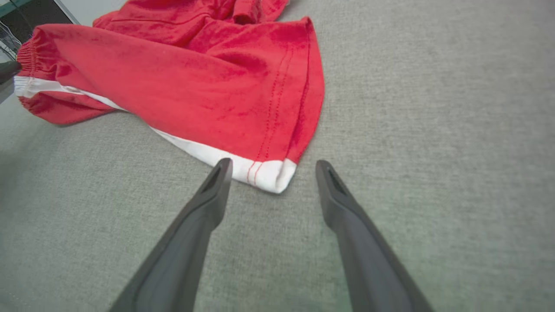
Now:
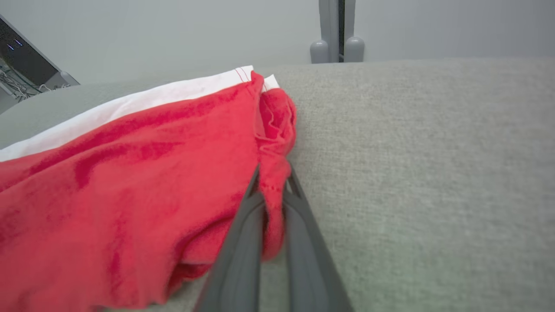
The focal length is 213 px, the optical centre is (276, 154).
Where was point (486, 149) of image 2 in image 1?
out of view
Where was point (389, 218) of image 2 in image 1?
out of view
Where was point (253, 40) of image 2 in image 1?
out of view
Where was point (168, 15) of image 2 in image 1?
out of view
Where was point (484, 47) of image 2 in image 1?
out of view
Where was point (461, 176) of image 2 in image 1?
out of view
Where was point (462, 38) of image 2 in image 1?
out of view
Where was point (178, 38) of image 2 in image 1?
out of view
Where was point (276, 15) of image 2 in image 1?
out of view
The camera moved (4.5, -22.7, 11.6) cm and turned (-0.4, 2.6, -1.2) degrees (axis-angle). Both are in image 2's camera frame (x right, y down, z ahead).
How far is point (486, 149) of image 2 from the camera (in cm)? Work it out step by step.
Same point in image 1: out of view, so can't triangulate
Depth ≈ 12.9 cm
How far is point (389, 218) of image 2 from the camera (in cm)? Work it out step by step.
Same point in image 1: out of view, so can't triangulate
Depth ≈ 11.3 cm
